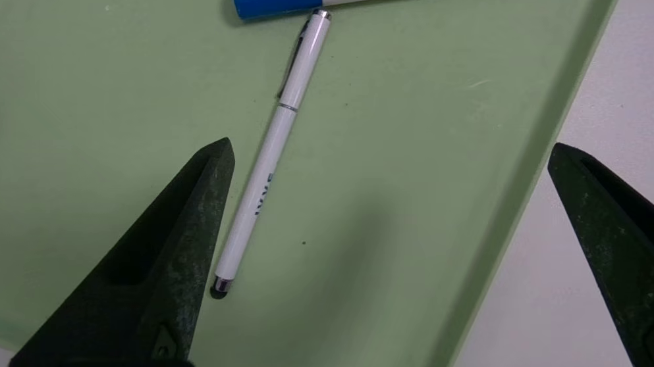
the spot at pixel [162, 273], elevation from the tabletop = 0.125 m
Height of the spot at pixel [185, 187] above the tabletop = 0.103 m
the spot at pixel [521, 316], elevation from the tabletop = 0.000 m
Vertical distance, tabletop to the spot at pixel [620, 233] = 0.118 m
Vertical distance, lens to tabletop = 0.202 m
